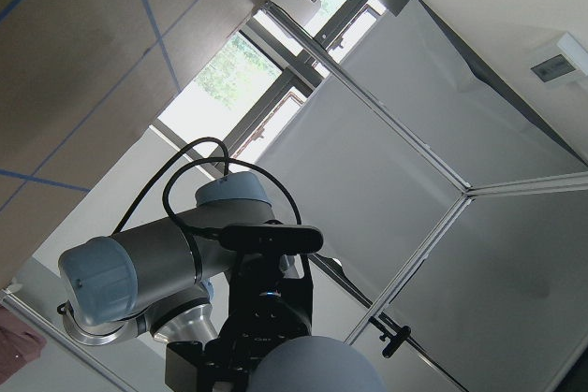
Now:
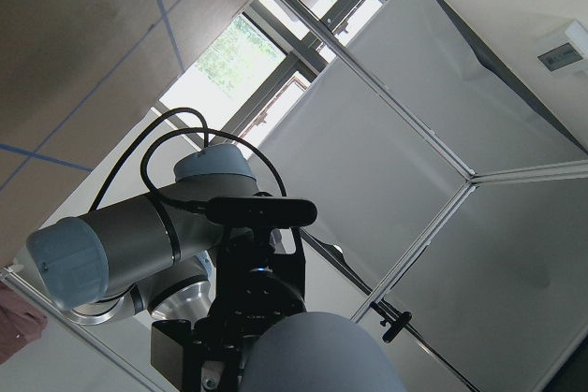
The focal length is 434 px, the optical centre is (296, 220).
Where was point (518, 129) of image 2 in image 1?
[513, 140]
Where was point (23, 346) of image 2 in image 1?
[22, 366]
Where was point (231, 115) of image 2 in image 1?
[230, 130]
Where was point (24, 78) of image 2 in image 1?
[21, 105]
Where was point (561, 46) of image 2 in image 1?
[554, 57]
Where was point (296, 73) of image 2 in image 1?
[292, 88]
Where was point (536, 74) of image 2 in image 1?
[530, 85]
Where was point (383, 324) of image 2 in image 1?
[382, 339]
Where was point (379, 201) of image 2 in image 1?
[377, 214]
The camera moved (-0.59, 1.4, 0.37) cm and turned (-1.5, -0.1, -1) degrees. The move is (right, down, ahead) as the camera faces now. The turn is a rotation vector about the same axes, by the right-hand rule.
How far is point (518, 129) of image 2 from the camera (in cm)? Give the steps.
In image 1: (513, 140)
Lens distortion: small
With the camera's turn undone = (513, 140) rotated by (1.5, 0.1, 1) degrees = (517, 132)
Shift in y = 132 - 129 = 3 px, too small to triangulate
Estimated depth ~ 271.4 cm
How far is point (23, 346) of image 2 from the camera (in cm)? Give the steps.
In image 1: (22, 366)
Lens distortion: small
With the camera's turn undone = (22, 366) rotated by (1.5, 0.1, 1) degrees = (23, 349)
Shift in y = 349 - 346 = 3 px, too small to triangulate
Estimated depth ~ 237.0 cm
